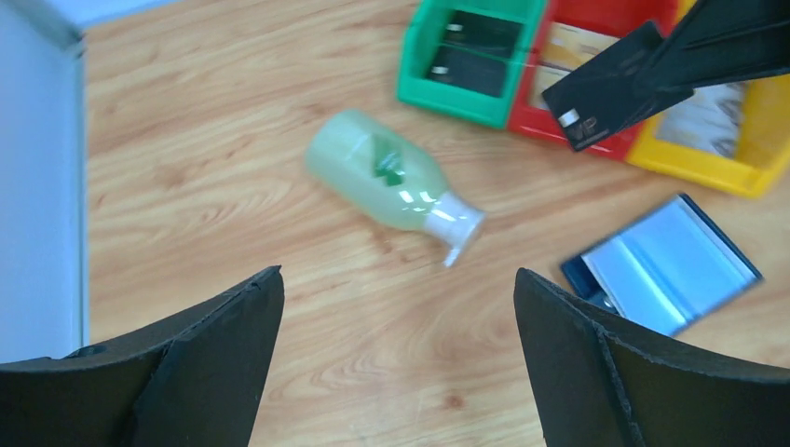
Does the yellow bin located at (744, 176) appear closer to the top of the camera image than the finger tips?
yes
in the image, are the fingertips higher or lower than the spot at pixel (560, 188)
lower
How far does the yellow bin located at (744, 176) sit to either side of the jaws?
0.311 metres right
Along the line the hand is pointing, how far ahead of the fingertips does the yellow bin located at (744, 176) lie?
0.184 metres
